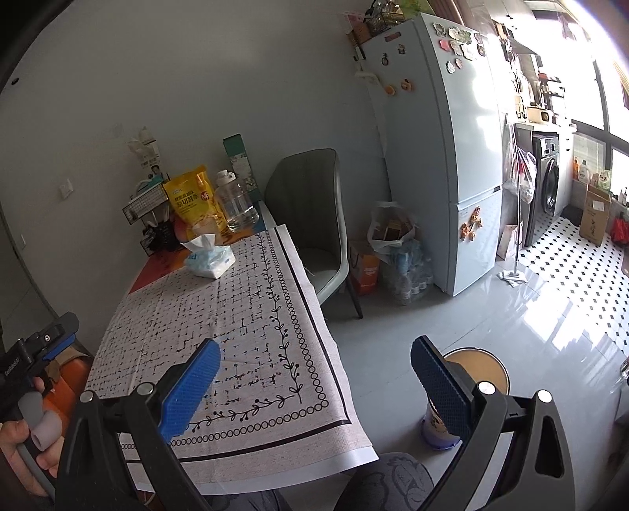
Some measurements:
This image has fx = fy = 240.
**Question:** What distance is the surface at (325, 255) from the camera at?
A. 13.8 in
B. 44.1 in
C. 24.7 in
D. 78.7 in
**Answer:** B.

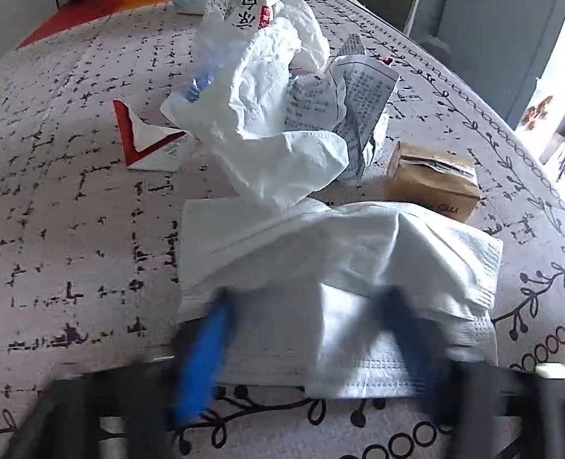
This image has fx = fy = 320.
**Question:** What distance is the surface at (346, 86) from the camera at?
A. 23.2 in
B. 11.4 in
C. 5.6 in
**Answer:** C.

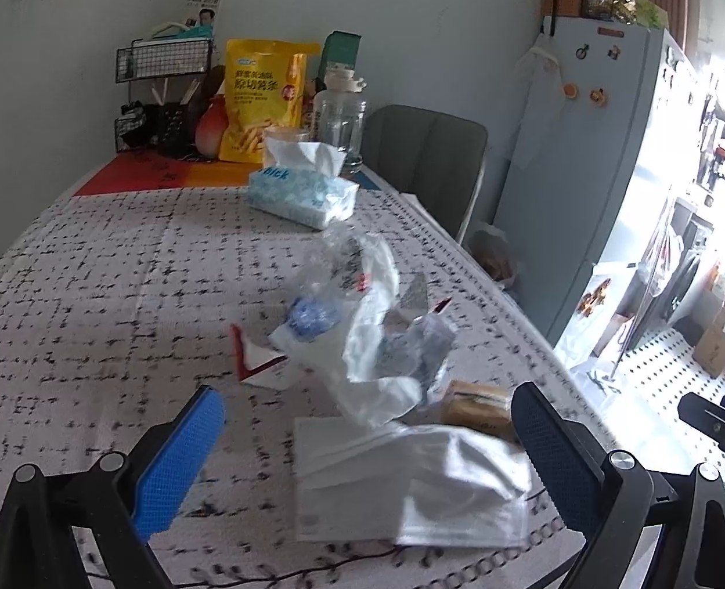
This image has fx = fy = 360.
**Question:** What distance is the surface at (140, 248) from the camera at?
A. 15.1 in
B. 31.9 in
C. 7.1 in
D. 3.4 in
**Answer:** A.

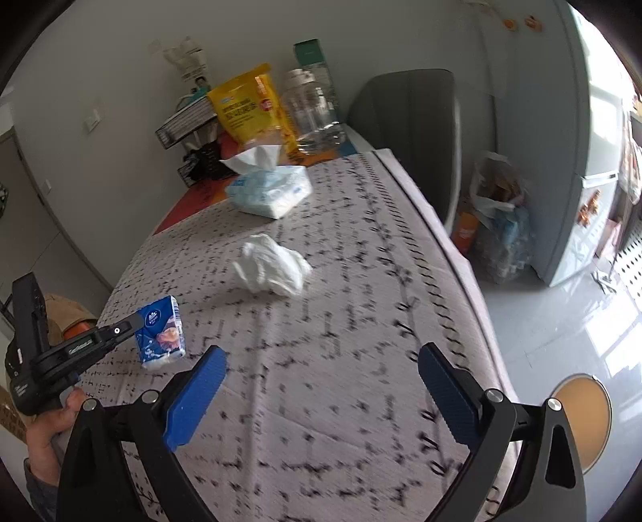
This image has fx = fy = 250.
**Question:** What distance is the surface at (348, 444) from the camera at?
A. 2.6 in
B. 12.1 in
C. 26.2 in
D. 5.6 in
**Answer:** D.

